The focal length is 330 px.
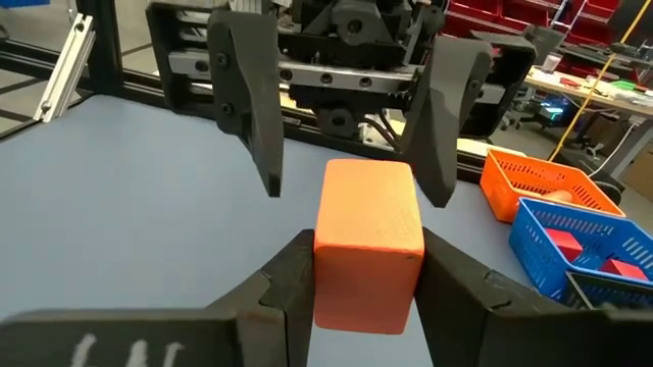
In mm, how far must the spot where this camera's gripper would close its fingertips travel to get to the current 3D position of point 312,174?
323

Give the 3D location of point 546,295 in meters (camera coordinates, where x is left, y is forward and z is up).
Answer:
(-0.217, 0.325, -0.109)

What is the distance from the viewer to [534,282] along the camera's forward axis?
13.62 inches

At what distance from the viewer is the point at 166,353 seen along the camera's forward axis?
0.117ft

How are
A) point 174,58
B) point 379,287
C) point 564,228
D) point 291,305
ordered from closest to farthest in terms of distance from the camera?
1. point 291,305
2. point 379,287
3. point 174,58
4. point 564,228

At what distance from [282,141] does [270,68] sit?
3.5 centimetres

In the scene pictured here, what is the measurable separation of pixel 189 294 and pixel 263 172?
0.179 meters

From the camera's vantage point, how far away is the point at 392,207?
3.71 inches

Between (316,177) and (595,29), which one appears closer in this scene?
(316,177)

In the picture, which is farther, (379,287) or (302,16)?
(302,16)

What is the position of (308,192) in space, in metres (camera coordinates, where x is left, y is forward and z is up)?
(0.022, 0.396, -0.008)

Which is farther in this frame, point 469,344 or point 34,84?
point 34,84

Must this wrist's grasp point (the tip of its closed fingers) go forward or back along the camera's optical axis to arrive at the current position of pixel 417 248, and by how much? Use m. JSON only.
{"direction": "back", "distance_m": 0.024}

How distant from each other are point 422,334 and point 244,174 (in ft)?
0.845

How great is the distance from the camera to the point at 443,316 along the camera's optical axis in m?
0.076

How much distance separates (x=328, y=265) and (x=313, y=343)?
18.2 centimetres

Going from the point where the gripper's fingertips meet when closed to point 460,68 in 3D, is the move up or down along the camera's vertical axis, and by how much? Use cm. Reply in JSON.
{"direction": "up", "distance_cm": 7.1}

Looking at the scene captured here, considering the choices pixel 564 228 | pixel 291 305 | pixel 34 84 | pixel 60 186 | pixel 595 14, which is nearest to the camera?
pixel 291 305

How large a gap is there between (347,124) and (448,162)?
0.279ft

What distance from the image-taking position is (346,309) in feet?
0.318

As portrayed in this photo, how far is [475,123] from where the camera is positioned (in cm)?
19.7

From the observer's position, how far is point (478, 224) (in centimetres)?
41.7

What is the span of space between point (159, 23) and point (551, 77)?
2562 mm

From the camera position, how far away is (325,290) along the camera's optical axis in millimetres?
93

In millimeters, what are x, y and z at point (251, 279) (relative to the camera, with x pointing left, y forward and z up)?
(16, 69, -20)

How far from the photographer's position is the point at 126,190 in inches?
13.02

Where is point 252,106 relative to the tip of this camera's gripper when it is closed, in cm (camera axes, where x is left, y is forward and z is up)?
(3.9, 1.6, 4.8)
